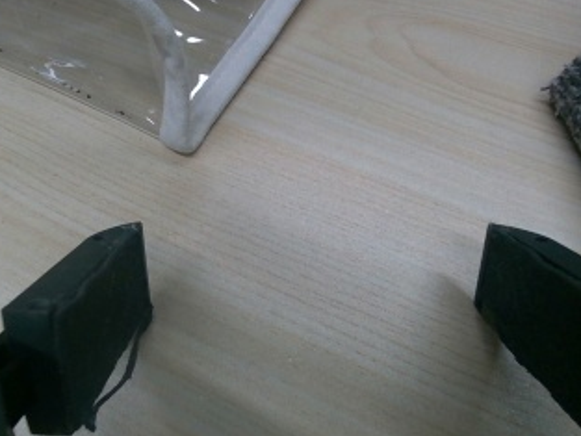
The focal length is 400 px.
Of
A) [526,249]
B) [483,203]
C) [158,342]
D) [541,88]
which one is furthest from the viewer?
[541,88]

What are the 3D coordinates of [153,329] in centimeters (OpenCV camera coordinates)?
(-3.4, 2.7, 9.8)

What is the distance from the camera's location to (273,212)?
0.11m

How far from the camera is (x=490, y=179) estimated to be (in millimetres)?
121

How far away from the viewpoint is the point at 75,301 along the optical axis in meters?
0.06

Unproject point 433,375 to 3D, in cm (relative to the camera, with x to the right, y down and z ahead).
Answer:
(3.3, 3.7, 9.5)

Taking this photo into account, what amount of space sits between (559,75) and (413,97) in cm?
4.5

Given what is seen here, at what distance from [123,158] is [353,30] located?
0.10 meters

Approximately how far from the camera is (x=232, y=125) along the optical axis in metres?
0.13

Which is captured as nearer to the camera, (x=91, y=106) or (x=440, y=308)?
(x=440, y=308)

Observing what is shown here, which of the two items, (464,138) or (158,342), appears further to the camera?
(464,138)

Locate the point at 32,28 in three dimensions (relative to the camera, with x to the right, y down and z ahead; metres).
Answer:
(-0.098, -0.072, 0.149)

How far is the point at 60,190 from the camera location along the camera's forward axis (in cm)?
11.6

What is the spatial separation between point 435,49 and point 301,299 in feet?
0.35

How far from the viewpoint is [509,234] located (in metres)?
0.08

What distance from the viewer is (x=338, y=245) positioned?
0.360 ft

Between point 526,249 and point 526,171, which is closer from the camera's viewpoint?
point 526,249

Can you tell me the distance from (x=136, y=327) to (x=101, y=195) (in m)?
0.05

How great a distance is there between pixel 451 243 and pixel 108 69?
0.13m

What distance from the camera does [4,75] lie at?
0.14 metres

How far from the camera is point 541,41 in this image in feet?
0.49

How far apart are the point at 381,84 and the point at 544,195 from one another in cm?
6.1

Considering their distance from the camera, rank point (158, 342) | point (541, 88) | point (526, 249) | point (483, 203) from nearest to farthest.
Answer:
1. point (526, 249)
2. point (158, 342)
3. point (483, 203)
4. point (541, 88)
